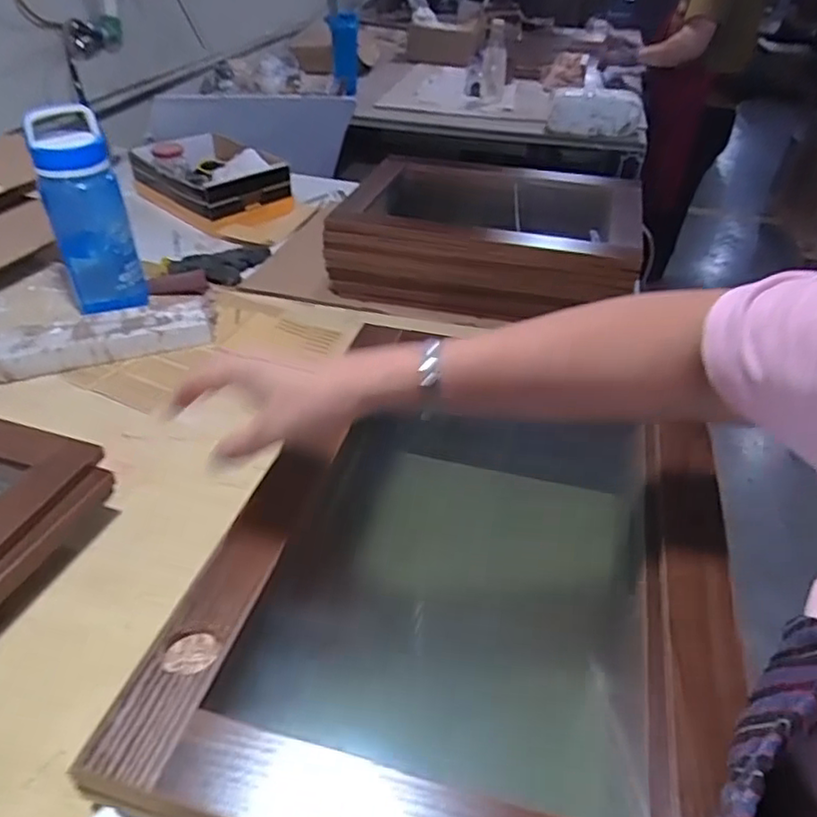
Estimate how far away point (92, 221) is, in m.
0.863
